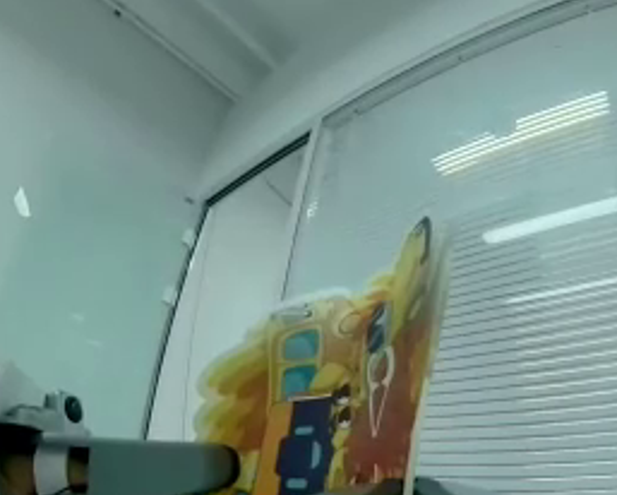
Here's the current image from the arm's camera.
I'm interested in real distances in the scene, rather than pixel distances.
As the crow flies, point 159,145 to point 346,164 is 1400 mm.
As the crow flies, point 601,210 to point 570,419 is 415 mm.
As the crow flies, point 495,337 to point 570,484 is 296 mm.
The distance between the camera and point 159,145 comes out to 2201 mm.
Along the camera's viewing axis, point 601,210 is 561 mm out.
The depth of point 346,164 is 1304 mm.
